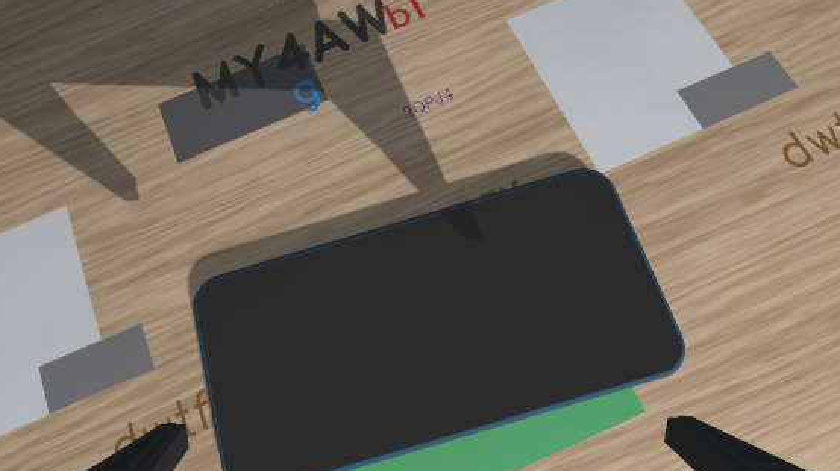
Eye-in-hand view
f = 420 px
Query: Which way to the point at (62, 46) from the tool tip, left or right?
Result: left
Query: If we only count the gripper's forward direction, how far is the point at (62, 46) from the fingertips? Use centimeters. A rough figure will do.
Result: ~12 centimeters
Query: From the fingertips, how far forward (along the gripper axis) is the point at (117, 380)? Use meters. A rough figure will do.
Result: ~0.06 meters
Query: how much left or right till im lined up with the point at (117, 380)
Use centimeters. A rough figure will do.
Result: left: 10 centimeters
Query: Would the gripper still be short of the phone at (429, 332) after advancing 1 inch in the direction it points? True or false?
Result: true
